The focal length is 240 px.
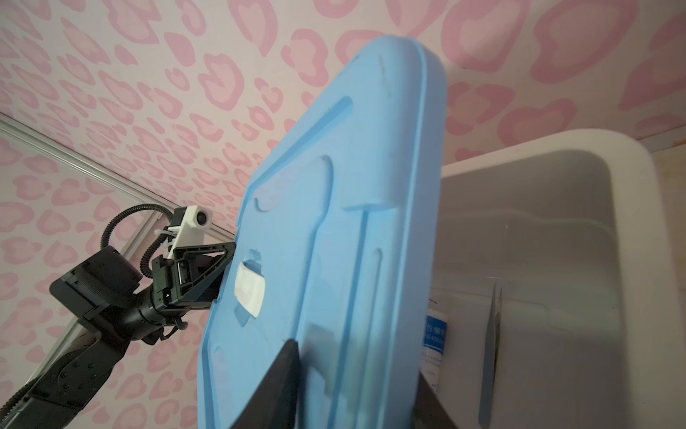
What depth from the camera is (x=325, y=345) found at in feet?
0.242

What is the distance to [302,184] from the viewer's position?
133 millimetres

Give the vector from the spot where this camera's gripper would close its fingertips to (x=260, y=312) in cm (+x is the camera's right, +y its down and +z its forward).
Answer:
(-5.0, 0.7, 5.9)

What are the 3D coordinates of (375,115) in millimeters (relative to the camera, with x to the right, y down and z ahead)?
(11, -30, 76)

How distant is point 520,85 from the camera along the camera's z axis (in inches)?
10.12

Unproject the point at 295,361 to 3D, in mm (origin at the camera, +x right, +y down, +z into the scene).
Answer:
(-16, 48, 84)

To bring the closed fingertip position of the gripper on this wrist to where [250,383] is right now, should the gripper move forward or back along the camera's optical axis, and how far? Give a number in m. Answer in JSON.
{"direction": "forward", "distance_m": 0.058}

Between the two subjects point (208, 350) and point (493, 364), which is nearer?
point (493, 364)

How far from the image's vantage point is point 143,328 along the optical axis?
0.325 metres

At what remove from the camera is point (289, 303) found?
0.113m

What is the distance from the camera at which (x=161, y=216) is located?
0.775 metres

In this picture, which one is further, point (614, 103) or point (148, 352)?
point (148, 352)

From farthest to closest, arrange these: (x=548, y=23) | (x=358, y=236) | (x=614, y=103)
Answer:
1. (x=614, y=103)
2. (x=548, y=23)
3. (x=358, y=236)

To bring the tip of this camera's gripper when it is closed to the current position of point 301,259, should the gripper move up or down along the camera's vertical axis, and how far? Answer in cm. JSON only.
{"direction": "up", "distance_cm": 3.1}

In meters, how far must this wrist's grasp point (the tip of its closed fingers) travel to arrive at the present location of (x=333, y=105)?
0.099

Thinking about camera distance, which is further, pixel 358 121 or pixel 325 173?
pixel 325 173

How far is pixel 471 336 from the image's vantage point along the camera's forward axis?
279 millimetres

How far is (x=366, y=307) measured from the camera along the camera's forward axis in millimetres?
65

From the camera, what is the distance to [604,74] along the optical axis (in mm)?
230

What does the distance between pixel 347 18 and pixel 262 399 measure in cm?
30.7

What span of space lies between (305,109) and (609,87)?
13.50 inches

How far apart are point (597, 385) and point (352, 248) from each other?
267mm

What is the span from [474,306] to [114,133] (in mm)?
786

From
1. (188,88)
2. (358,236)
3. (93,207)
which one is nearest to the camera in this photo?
(358,236)

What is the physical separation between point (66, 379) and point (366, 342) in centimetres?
43.0

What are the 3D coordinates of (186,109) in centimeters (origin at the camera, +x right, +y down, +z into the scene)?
(-27.9, -17.8, 43.5)

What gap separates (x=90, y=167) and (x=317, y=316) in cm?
93.6
